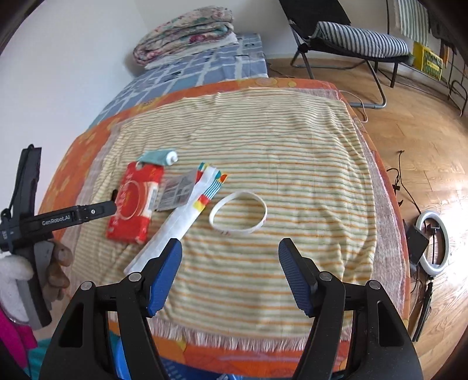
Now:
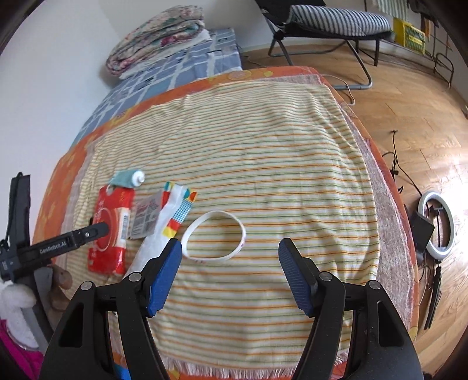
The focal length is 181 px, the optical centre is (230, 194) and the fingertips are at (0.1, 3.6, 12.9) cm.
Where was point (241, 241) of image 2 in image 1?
[263, 218]
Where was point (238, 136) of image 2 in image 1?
[264, 134]
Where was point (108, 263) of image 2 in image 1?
[131, 231]
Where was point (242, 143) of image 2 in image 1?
[268, 140]
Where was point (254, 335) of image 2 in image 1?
[267, 302]
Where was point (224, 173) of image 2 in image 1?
[251, 162]
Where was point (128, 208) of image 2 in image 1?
[157, 183]
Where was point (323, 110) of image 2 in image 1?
[338, 122]
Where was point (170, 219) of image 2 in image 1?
[201, 194]
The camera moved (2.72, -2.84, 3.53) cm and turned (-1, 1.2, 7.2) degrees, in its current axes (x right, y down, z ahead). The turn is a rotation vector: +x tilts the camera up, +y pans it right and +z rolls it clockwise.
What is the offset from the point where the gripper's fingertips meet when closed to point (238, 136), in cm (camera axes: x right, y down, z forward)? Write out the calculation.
In image 1: (264, 134)
Lens distortion: too large to triangulate
Depth ≈ 25.7 cm
Right of the camera ≈ 1.2 cm
Down from the camera ≈ -8.5 cm
From the fingertips = (right, down, depth) − fingertips = (1.2, -8.5, 25.7) − (0.1, 3.6, 12.9) = (1.1, -12.1, 12.8) cm
Is that point where the fingertips would close? no
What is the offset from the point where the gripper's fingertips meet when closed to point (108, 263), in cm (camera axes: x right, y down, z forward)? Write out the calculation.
In image 1: (131, 231)
Lens distortion: too large to triangulate
Depth ≈ 19.2 cm
Right of the camera ≈ -16.6 cm
Down from the camera ≈ 9.4 cm
From the fingertips = (right, down, depth) − fingertips = (-16.6, 9.4, 19.2) − (0.1, 3.6, 12.9) = (-16.7, 5.8, 6.3) cm
Is that point where the fingertips would close? no
